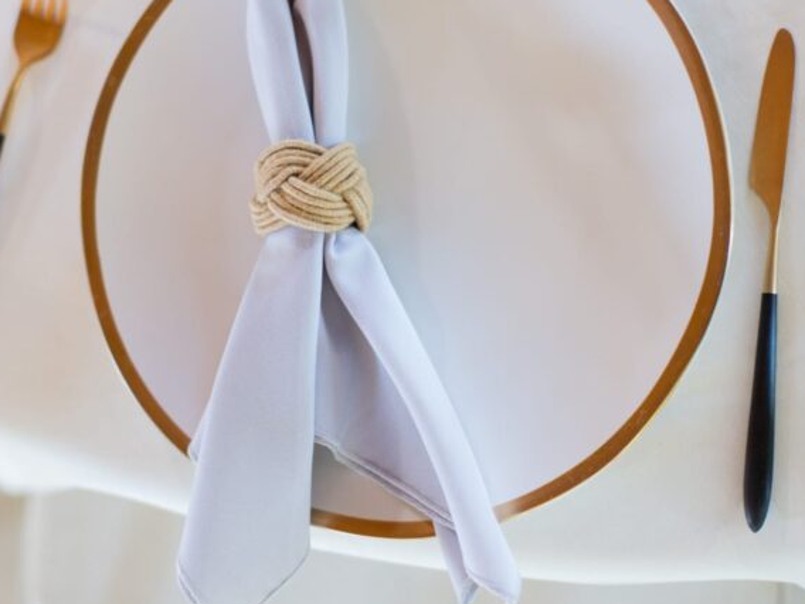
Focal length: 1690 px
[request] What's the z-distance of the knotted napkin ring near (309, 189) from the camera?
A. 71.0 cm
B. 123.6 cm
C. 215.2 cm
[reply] A
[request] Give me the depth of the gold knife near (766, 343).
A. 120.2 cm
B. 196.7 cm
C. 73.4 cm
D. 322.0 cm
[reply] C
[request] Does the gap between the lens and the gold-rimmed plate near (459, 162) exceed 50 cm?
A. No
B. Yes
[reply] B
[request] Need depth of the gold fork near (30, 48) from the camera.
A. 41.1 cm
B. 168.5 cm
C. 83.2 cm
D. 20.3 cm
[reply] C
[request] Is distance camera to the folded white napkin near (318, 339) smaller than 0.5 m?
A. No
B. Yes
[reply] A
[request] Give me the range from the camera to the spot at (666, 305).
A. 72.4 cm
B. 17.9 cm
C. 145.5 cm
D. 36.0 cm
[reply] A
